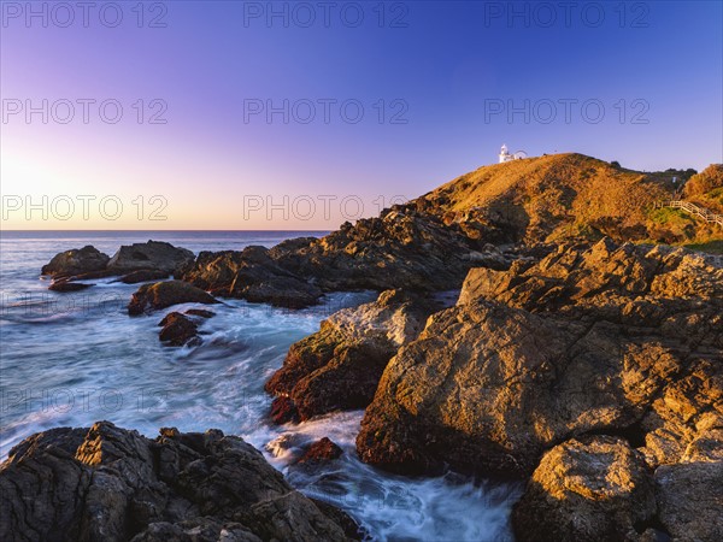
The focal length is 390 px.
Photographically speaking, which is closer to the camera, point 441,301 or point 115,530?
point 115,530

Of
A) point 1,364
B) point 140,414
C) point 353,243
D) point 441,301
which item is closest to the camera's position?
point 140,414

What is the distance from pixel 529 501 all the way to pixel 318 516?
461 centimetres

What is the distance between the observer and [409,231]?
45.7 meters

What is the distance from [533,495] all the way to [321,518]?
4589 millimetres

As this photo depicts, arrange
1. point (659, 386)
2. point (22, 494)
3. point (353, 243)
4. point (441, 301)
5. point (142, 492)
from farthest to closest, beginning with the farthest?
point (353, 243)
point (441, 301)
point (659, 386)
point (142, 492)
point (22, 494)

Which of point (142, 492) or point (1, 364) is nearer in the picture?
point (142, 492)

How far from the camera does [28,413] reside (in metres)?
15.1

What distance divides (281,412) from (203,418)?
3299 mm

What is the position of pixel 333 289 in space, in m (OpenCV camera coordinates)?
(-2.84, 1.87, 38.81)

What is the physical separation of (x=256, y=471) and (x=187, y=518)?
4.13ft

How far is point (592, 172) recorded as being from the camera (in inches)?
2894

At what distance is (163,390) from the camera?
17344mm

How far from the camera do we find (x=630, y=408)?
30.9ft

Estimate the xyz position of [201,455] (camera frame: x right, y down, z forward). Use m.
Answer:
(-3.30, 3.83, 8.00)

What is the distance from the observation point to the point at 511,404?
9.73 meters

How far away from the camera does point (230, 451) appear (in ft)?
23.7

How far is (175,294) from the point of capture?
32.2 m

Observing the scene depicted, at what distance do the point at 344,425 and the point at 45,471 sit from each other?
330 inches

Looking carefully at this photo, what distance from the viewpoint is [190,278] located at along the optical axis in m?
40.9

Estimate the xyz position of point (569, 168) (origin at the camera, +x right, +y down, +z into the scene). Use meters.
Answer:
(42.16, -20.90, 78.44)

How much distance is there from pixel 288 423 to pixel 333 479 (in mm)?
3814
